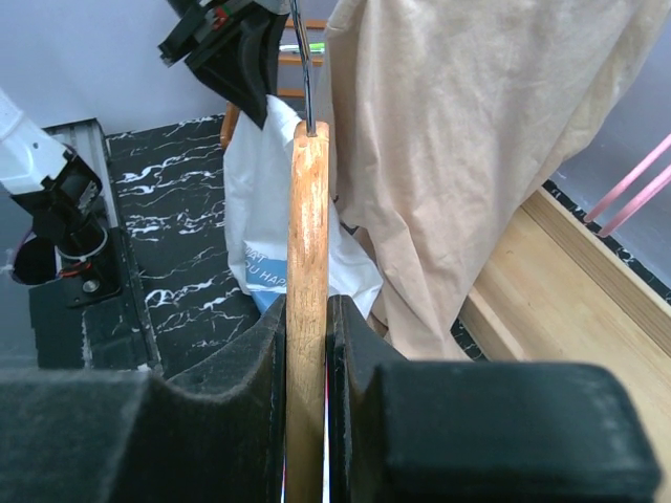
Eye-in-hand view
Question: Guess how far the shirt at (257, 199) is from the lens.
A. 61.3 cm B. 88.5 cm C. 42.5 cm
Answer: C. 42.5 cm

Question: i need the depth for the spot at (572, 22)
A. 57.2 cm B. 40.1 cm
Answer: B. 40.1 cm

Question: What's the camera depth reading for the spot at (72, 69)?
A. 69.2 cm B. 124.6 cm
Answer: A. 69.2 cm

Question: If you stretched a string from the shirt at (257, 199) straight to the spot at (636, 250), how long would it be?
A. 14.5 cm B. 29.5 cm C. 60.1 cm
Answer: C. 60.1 cm

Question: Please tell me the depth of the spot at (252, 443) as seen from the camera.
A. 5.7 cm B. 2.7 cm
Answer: A. 5.7 cm

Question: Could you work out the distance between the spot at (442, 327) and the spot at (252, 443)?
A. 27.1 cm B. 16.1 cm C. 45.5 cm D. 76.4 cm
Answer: C. 45.5 cm

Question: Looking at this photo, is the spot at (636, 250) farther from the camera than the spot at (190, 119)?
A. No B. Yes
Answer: A. No

